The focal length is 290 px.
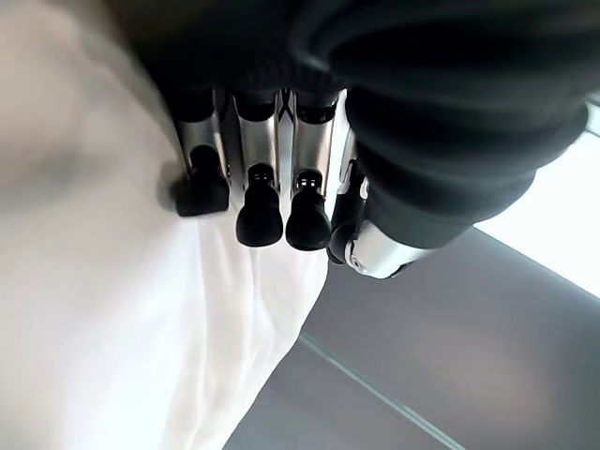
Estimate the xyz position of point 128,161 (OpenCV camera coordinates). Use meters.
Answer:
(-0.068, -0.031, 0.114)

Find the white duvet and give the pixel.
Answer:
(104, 319)

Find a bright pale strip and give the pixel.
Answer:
[552, 225]

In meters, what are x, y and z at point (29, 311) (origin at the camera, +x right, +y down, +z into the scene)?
(-0.096, 0.024, 0.102)

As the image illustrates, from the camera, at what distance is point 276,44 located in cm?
6.8

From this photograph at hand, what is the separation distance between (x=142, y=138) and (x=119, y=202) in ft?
0.09

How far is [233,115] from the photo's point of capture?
0.13 m

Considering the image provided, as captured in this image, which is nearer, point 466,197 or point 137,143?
point 466,197

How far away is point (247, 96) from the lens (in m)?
0.11

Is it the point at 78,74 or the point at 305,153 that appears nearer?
the point at 78,74

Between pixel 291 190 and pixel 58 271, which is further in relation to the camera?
pixel 291 190

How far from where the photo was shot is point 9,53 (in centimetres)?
7.5

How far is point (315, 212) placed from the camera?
0.445 feet

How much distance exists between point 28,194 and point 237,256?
10.2cm

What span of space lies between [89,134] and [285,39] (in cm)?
7.8

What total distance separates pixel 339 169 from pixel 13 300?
13.8 cm

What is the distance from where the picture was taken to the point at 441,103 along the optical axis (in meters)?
0.05

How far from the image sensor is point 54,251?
103 millimetres

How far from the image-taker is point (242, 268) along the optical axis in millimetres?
188
